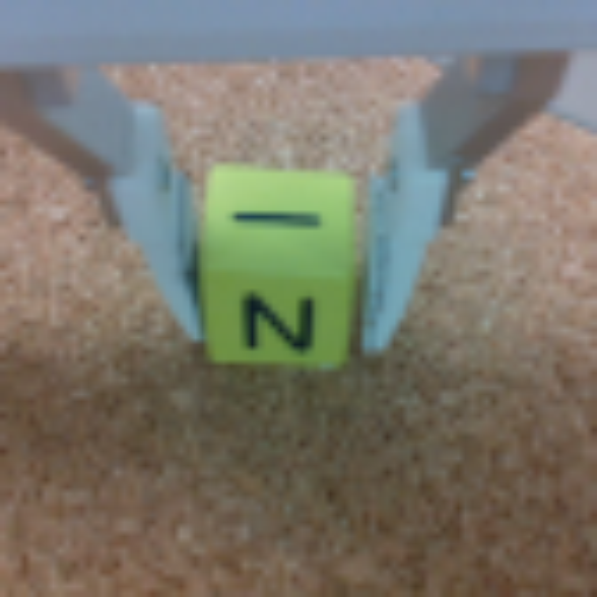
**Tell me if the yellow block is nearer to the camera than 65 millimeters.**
No.

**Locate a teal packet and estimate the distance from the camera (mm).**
I can't answer that: there isn't a teal packet in the photo.

